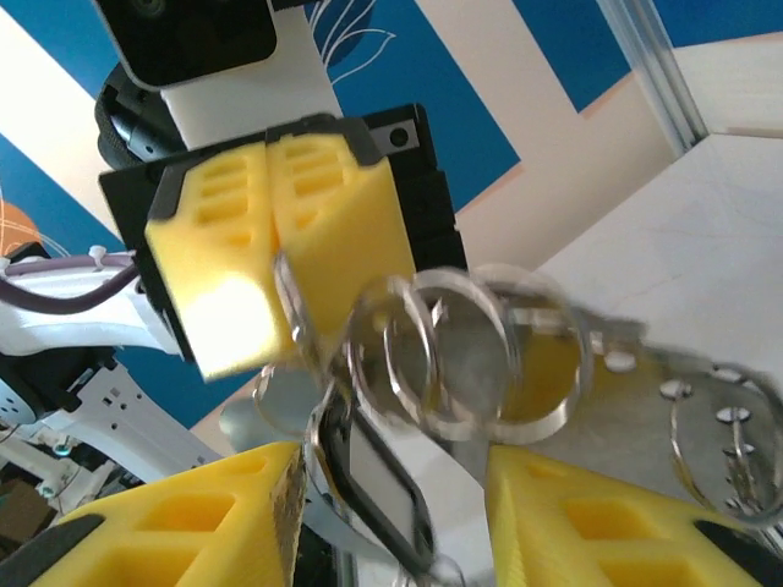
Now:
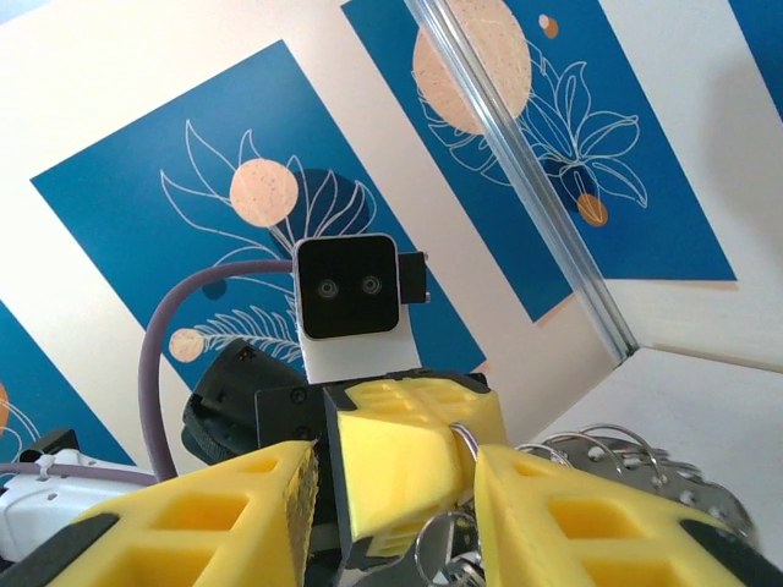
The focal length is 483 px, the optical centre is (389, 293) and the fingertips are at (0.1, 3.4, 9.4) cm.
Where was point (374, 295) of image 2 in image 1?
[227, 2]
